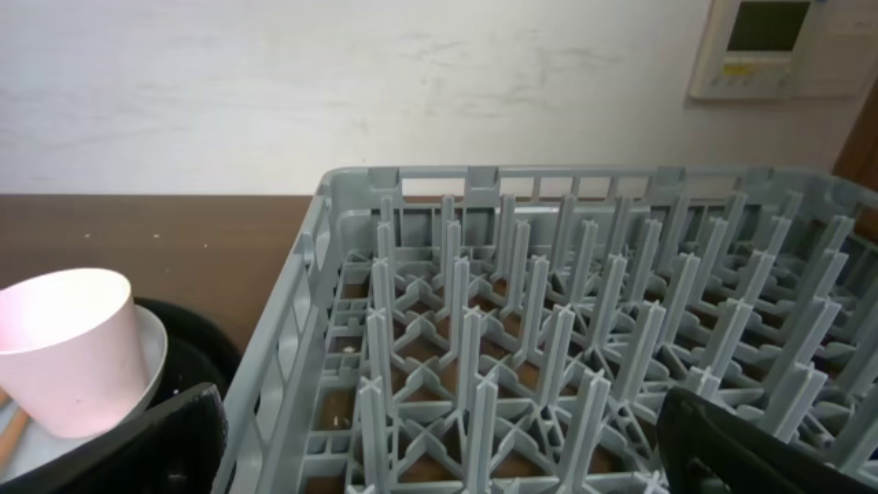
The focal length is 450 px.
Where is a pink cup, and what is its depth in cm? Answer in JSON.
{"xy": [69, 343], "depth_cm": 23.2}
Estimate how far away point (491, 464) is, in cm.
25.0
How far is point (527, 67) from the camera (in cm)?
54.7
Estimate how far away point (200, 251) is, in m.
0.489
